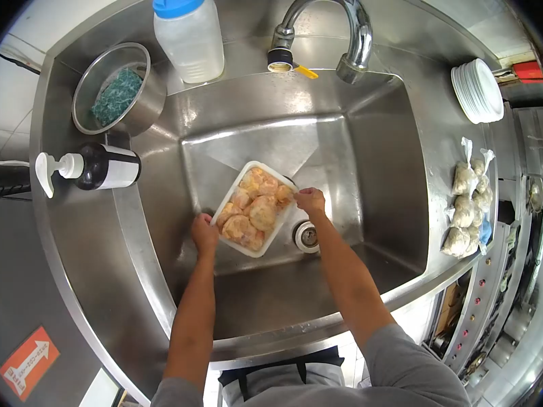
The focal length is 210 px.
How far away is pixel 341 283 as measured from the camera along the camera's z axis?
13.68 inches

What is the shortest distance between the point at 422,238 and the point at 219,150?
68.0 centimetres

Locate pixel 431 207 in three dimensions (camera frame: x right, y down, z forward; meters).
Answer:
(0.394, 0.003, 0.406)

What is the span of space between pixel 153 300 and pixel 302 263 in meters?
0.567

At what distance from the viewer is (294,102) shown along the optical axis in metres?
0.660

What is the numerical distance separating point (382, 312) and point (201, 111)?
0.757 meters

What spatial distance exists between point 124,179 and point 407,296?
2.176 ft

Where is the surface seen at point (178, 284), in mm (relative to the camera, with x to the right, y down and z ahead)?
(-198, 169, 389)

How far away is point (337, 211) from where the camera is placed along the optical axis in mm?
747

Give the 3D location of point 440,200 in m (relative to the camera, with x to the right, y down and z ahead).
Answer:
(0.436, -0.018, 0.410)

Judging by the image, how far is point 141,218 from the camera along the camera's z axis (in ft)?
1.090

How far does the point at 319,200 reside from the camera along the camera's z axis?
57.7cm

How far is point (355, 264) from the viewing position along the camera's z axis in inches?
13.95

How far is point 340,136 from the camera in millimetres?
716

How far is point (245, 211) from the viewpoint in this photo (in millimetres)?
661

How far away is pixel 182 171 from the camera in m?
0.626

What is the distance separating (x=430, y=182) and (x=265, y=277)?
634 mm

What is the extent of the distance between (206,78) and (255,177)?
362mm
